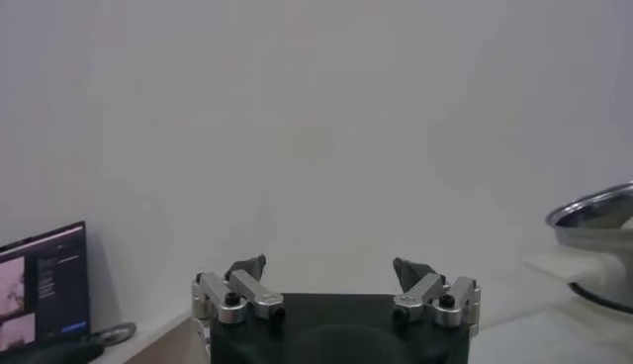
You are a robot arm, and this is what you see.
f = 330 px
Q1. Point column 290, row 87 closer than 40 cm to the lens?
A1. nope

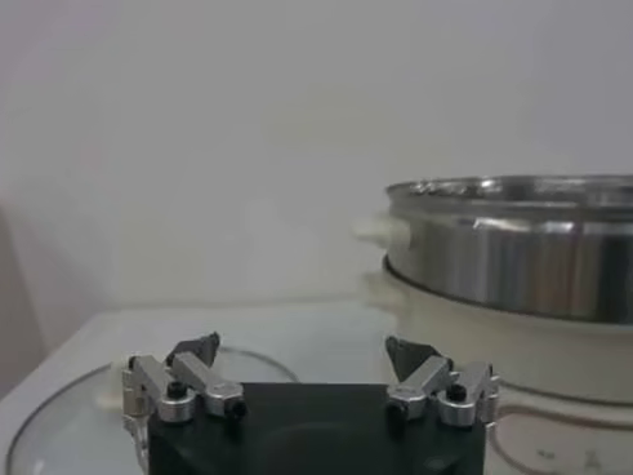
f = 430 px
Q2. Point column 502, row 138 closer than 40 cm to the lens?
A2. nope

